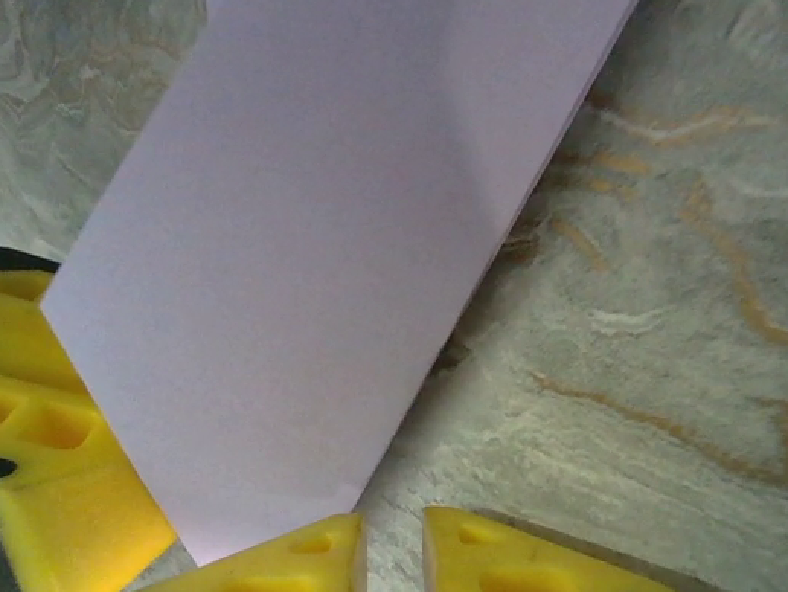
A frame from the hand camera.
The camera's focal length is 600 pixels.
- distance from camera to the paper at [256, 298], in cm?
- The camera is separated from the paper by 9.2 centimeters.
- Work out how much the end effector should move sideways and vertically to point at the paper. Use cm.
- The sideways and vertical offset from the gripper's axis to the paper is 2.1 centimeters to the left and 3.5 centimeters up.
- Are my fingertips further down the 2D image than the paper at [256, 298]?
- Yes.
